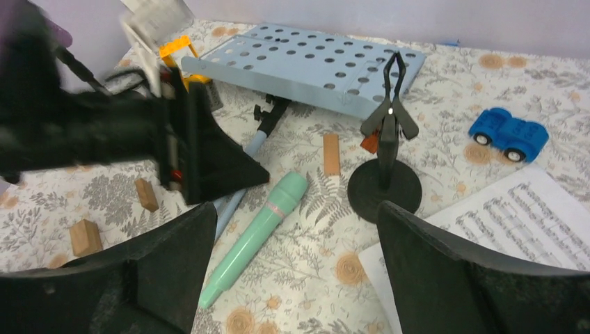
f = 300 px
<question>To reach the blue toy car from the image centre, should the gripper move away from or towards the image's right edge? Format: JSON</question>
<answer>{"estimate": "towards"}</answer>
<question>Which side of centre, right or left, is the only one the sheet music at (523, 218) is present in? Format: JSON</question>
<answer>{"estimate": "right"}</answer>
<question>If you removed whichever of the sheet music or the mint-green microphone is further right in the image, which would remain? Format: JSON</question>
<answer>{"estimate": "the mint-green microphone"}</answer>
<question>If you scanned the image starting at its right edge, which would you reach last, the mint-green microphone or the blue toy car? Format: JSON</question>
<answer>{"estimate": "the mint-green microphone"}</answer>
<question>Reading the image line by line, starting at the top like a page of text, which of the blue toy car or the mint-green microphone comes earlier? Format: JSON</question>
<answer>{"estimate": "the blue toy car"}</answer>
